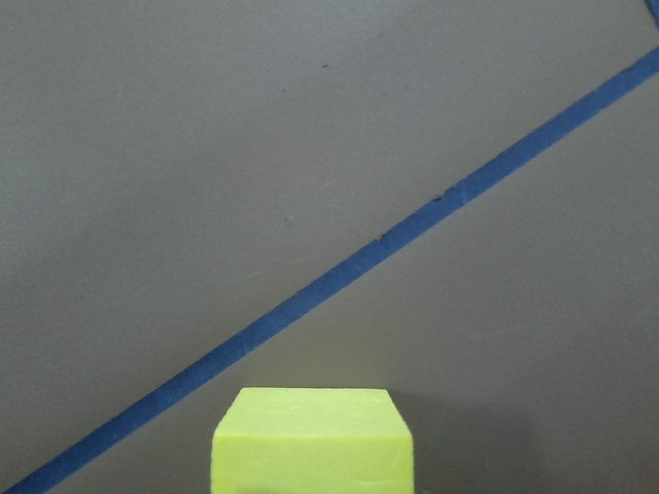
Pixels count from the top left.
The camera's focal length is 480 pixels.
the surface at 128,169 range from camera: 0.210 meters.
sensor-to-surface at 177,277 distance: 0.208 meters.
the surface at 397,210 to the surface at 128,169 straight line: 0.120 meters.
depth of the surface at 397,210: 0.211 meters.
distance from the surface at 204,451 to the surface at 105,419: 0.044 meters.
